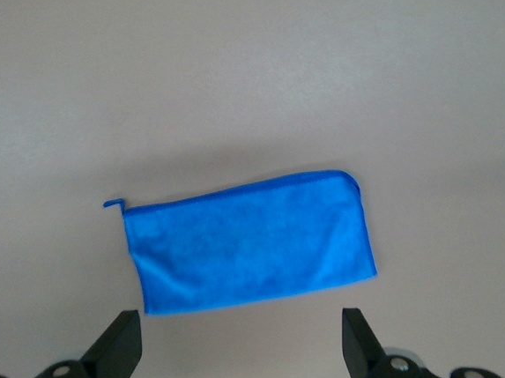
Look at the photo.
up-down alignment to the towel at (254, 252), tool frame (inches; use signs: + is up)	-1.8
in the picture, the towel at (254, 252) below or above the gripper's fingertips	above
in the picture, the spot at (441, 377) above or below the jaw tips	below
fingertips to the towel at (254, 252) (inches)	10.2
